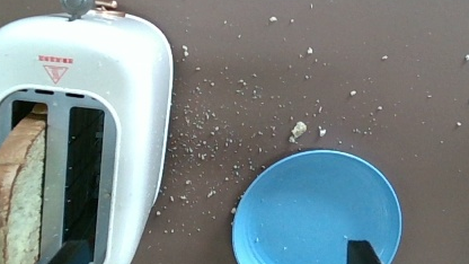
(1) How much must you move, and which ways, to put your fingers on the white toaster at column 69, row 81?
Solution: 11.7 cm left, then 5.1 cm up, then 15.3 cm forward
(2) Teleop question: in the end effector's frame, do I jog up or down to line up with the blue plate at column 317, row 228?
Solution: Down
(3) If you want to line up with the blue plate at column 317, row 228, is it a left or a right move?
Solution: Right
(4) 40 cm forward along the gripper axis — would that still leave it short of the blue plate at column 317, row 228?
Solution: No
